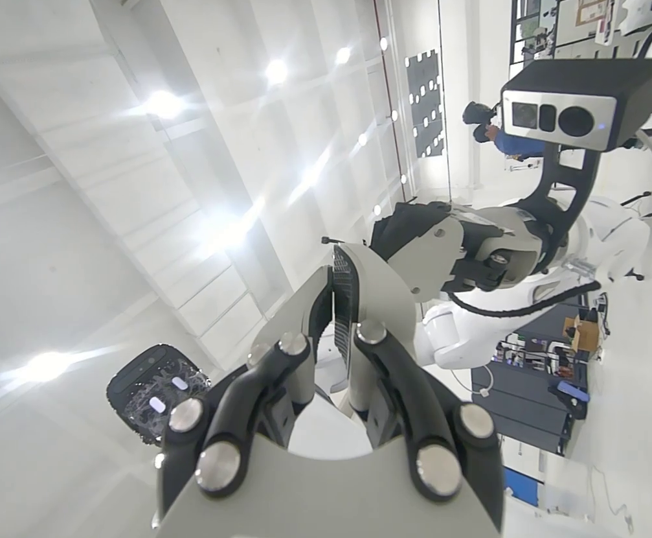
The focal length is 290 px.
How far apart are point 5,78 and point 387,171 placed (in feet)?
21.132

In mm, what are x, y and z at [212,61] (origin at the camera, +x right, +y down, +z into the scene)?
(-1618, -2975, 4088)

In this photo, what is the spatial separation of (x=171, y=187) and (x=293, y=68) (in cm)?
304.7

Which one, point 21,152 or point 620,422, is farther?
point 21,152

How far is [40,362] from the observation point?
3.233m

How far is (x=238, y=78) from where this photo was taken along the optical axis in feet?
14.342

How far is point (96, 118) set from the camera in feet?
10.726

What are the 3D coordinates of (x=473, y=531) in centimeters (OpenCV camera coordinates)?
(2.7, 4.7, 5.2)

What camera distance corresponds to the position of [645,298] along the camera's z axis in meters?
2.410

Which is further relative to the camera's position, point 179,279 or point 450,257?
point 179,279

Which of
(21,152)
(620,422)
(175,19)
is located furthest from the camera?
(175,19)

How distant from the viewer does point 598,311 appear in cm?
343.6

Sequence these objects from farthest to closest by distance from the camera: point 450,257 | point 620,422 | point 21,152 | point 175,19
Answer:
point 175,19 → point 21,152 → point 620,422 → point 450,257

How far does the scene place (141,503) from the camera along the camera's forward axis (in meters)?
3.930

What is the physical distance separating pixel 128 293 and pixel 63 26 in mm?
2927

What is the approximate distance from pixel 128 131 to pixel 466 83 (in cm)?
637.1

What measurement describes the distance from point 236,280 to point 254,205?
1.317 m

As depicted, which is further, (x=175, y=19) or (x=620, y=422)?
(x=175, y=19)

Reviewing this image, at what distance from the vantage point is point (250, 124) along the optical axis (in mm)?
4621

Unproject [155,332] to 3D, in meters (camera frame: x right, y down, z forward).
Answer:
(-2.357, 0.878, 4.057)

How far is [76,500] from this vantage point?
3.427 metres

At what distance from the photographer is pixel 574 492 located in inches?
152.54

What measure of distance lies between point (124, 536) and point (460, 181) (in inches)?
341.04
